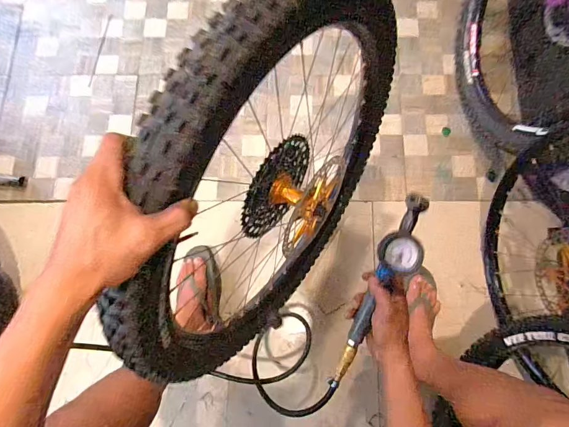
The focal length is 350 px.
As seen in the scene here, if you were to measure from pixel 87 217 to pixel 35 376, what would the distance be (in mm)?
122

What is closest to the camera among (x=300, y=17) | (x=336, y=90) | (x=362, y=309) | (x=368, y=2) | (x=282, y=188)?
(x=300, y=17)

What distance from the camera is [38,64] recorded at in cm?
117.1

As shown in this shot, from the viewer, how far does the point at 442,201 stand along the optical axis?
38.25 inches

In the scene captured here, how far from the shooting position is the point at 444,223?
0.960 meters

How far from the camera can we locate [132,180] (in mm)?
316

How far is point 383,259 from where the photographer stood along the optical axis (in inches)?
19.95

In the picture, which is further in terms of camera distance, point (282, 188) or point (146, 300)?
point (282, 188)

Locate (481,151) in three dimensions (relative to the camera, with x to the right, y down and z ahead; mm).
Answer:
(568, -178, 977)

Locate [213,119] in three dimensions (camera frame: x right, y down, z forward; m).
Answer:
(-0.061, -0.083, 0.318)

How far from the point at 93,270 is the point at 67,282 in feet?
0.065

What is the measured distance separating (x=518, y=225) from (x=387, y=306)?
2.202ft

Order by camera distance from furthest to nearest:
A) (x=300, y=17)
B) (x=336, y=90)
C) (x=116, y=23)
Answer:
(x=116, y=23) > (x=336, y=90) > (x=300, y=17)

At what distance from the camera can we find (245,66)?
32.0 cm

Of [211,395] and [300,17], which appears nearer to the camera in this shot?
[300,17]

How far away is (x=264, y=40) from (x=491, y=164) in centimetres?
87.3

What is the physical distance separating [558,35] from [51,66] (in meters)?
1.405

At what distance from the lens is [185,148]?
31.1cm

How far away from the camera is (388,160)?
1.009m

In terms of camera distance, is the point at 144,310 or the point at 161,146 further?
the point at 144,310

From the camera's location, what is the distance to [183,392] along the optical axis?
93.2cm

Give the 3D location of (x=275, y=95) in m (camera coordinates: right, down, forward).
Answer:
(-0.023, -0.350, 1.061)

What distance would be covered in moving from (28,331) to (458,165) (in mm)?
1022
